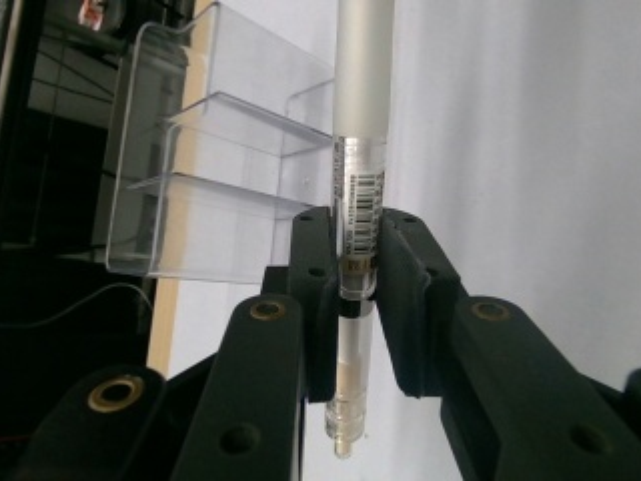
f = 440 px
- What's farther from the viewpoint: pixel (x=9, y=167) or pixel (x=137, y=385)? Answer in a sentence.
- Pixel (x=9, y=167) is further away.
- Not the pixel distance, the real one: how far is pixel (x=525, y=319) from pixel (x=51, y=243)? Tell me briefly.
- Roughly 1606mm.
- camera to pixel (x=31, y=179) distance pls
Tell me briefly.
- Around 1373mm.
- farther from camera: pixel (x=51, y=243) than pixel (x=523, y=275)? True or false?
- True
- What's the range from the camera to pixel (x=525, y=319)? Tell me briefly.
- Approximately 71mm.
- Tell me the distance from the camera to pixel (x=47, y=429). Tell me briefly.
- Approximately 54mm.
